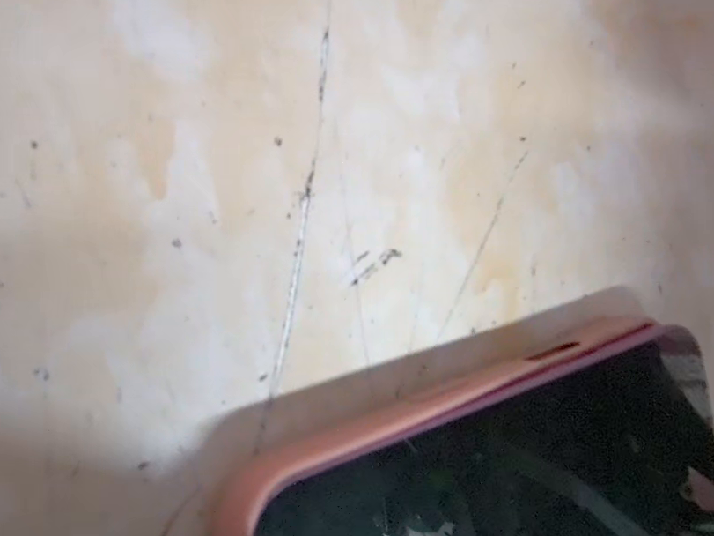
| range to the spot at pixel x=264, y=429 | 11 centimeters. |
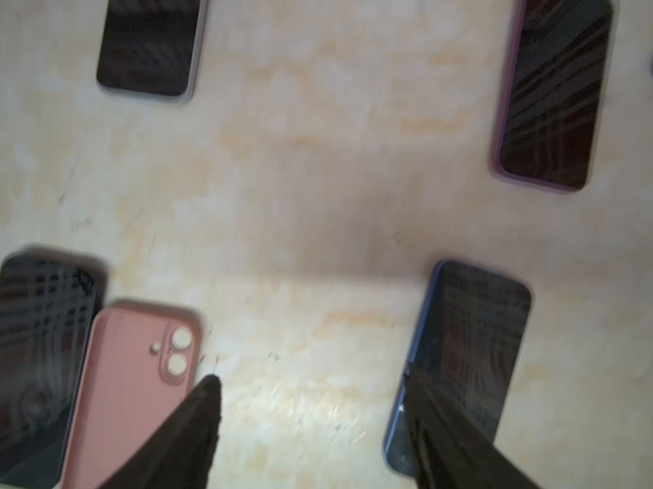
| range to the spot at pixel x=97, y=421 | 19 centimeters. |
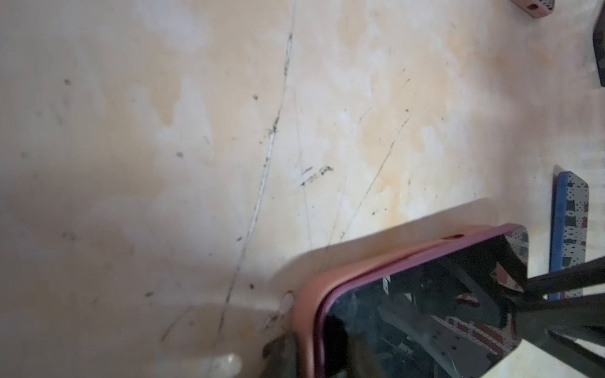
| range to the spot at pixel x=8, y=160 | 7 centimeters. |
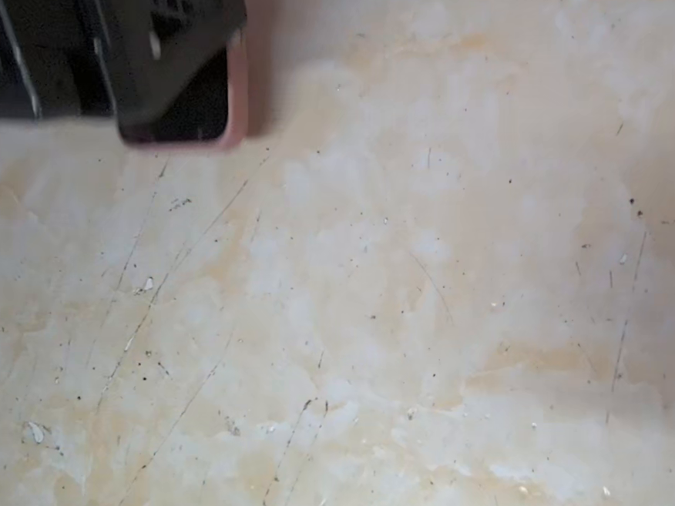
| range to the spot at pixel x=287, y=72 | 28 centimeters. |
